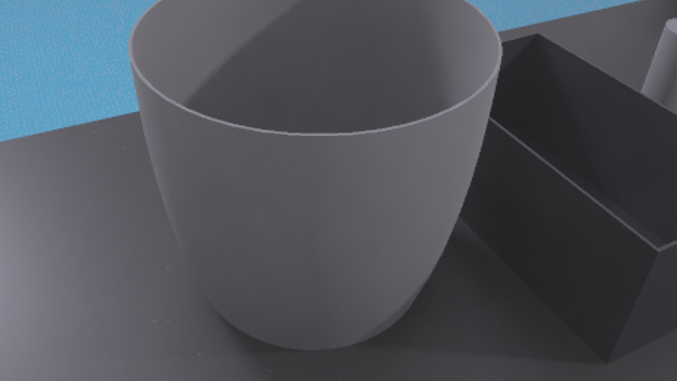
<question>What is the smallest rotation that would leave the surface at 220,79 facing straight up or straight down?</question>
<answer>85°</answer>
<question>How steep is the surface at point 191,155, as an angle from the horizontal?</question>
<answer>89°</answer>
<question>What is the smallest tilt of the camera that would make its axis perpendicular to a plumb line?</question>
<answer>40°</answer>
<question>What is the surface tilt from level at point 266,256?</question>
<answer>84°</answer>
